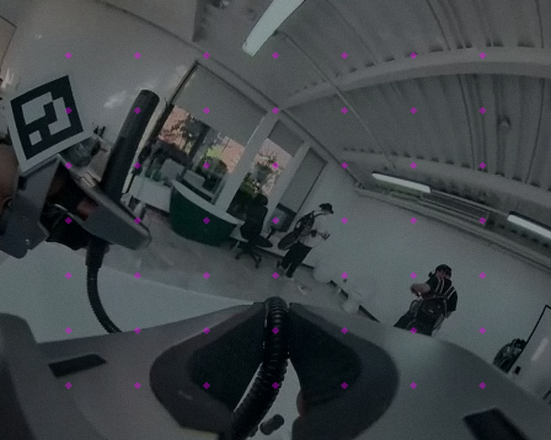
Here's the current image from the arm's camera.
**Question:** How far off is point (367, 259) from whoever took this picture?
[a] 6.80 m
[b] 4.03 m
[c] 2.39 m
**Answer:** b

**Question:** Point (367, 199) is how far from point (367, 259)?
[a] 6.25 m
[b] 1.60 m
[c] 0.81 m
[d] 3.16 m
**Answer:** b

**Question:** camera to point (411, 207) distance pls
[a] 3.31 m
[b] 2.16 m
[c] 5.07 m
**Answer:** a

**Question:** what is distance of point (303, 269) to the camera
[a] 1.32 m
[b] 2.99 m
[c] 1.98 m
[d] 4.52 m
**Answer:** d

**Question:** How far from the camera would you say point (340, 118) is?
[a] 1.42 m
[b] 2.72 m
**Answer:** b

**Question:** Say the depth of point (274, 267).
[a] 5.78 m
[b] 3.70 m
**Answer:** b

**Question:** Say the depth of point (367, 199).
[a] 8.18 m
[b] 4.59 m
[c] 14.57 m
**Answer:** b

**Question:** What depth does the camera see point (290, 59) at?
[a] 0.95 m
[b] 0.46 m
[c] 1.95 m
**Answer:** c

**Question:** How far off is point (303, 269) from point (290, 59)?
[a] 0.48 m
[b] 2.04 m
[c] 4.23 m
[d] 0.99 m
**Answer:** c

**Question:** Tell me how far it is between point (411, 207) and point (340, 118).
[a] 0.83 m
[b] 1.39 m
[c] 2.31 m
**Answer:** c

